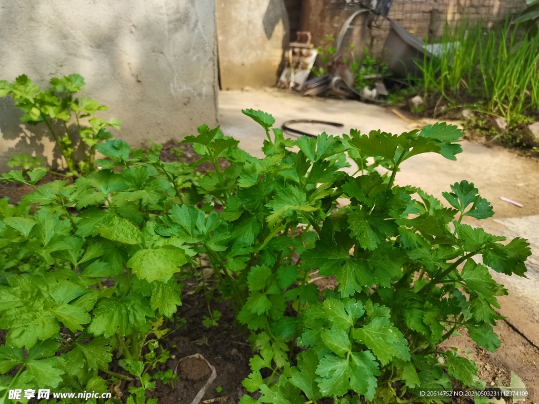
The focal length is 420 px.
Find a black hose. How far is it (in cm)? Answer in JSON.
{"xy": [307, 121], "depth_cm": 172.0}
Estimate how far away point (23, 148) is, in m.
1.029
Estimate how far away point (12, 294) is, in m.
0.482
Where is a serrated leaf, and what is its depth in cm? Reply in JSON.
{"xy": [348, 374], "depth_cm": 48.7}
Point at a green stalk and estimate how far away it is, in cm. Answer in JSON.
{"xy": [60, 146], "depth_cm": 104.0}
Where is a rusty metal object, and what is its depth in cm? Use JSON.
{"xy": [298, 63], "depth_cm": 240.6}
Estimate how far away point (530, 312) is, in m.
0.752
